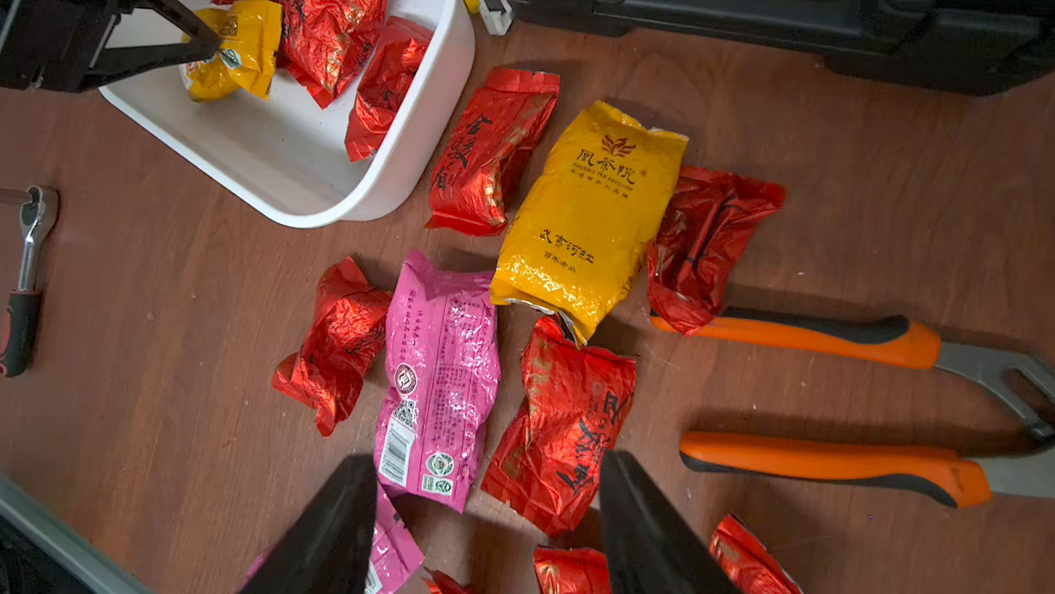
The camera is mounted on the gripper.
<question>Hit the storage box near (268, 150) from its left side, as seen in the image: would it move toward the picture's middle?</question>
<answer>yes</answer>
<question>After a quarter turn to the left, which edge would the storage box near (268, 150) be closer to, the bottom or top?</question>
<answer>bottom</answer>
